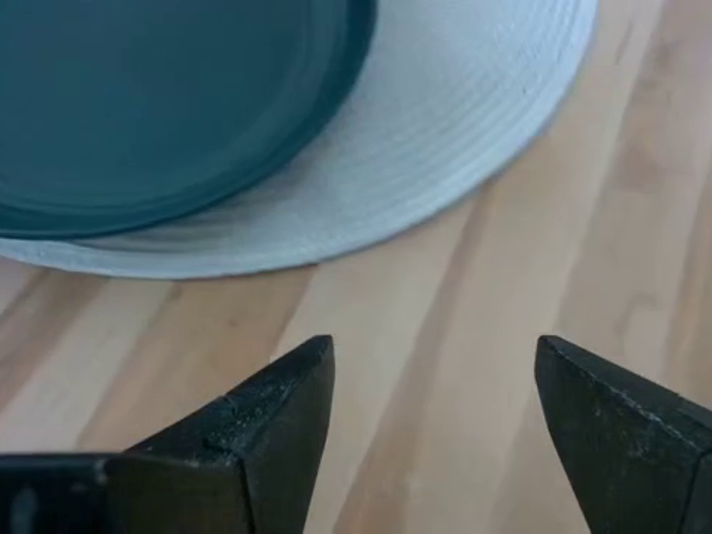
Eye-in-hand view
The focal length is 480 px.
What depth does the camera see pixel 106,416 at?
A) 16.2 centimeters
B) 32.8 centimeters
A

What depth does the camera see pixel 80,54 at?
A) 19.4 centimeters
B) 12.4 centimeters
A

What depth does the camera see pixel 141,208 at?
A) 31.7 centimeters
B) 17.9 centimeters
B

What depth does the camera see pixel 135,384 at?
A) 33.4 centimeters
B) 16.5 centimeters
B

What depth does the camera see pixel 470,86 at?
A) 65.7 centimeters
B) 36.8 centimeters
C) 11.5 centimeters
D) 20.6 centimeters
D

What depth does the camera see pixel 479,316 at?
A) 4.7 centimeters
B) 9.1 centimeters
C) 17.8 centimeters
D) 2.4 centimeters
C

